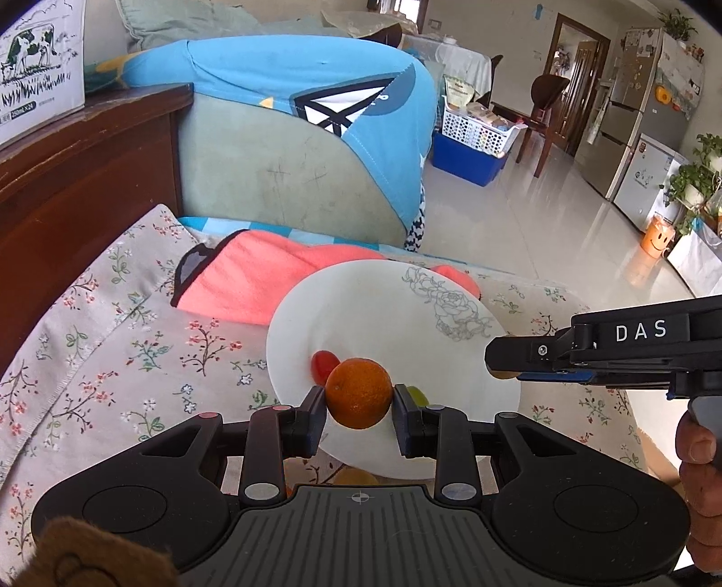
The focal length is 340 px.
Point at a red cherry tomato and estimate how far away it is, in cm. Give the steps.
Location: (324, 361)
Endpoints: (313, 378), (331, 352)
Apparent size = √((331 − 313)² + (378 − 352)²) = 32 px
True size ≈ 2.2 cm
Depth = focal length × true size ÷ apparent size = 340 × 2.2 ÷ 32 = 23.4 cm
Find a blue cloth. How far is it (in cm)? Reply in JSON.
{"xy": [274, 72], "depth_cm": 28.8}
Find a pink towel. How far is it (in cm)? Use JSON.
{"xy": [239, 280], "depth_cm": 27.4}
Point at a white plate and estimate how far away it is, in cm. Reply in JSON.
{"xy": [404, 316], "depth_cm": 29.4}
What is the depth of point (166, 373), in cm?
22.1
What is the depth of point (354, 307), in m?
0.288
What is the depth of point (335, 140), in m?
0.333
